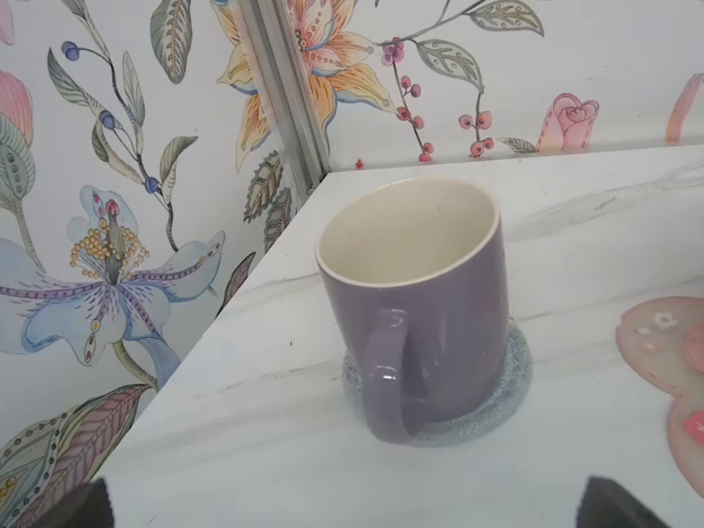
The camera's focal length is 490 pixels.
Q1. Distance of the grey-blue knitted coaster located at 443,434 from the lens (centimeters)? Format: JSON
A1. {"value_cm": 23.9}

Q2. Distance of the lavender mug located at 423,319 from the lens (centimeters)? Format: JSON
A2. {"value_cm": 19.7}

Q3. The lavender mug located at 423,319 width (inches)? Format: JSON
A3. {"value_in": 2.9}

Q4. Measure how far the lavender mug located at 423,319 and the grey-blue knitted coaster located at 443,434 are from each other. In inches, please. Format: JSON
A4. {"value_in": 2.9}

